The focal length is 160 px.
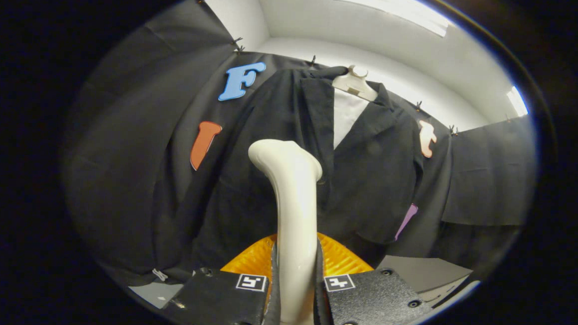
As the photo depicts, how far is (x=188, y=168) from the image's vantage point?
71.6cm

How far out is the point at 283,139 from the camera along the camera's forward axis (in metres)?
0.266

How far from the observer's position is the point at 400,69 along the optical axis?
1.114m

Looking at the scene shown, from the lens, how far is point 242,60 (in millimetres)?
814

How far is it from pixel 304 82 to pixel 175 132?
0.688 metres

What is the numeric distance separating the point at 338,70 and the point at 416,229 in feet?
3.461

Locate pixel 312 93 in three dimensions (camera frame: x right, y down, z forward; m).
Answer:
(0.044, -0.159, 0.293)

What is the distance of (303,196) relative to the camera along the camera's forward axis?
0.398 feet

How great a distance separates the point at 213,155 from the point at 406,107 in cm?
113.4

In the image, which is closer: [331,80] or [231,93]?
[331,80]

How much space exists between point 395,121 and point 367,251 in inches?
12.26

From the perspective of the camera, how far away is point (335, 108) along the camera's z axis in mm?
300

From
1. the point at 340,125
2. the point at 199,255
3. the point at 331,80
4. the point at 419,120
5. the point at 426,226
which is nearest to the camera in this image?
the point at 199,255

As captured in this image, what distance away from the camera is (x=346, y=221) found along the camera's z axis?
0.760ft

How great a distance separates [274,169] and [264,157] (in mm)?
18

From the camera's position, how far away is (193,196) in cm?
23.5

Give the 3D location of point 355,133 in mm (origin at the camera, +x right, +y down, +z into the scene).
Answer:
(114, -60, 258)

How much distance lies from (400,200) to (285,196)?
25.9 centimetres

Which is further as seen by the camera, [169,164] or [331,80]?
[169,164]

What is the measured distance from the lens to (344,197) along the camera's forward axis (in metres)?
0.243

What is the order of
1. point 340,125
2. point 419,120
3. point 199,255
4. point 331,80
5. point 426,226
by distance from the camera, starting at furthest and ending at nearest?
1. point 419,120
2. point 426,226
3. point 331,80
4. point 340,125
5. point 199,255

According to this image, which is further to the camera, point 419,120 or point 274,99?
point 419,120

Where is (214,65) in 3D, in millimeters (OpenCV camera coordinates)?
(-463, -670, 707)
